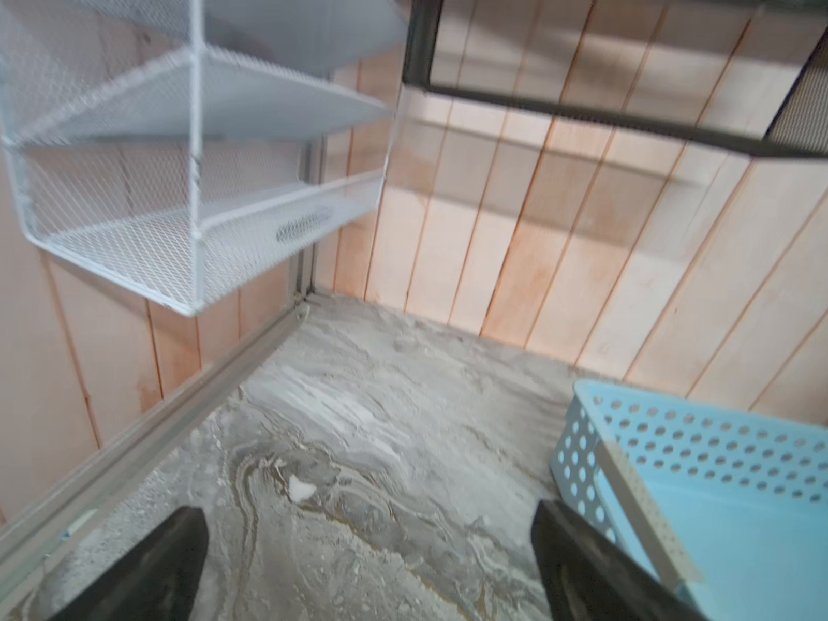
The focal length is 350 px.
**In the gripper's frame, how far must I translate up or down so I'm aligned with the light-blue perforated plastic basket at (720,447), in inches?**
It's 5.5 inches down in the gripper's frame.

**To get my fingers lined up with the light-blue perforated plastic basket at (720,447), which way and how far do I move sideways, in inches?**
About 11.7 inches to the right.

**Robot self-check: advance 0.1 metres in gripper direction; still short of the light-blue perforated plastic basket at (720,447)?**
yes

